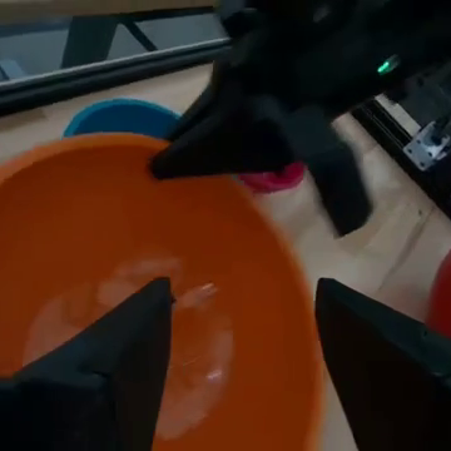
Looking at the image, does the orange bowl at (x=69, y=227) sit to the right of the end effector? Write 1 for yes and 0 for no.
0
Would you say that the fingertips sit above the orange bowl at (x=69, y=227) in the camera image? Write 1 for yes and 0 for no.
0
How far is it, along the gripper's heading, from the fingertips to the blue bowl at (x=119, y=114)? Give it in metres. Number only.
0.291
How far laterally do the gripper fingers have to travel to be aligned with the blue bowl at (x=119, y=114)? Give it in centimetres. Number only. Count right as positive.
-10.0
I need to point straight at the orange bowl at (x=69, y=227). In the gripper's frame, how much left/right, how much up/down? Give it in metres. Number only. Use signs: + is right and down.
-0.092, 0.021
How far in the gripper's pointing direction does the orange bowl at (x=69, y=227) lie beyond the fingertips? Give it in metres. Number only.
0.116
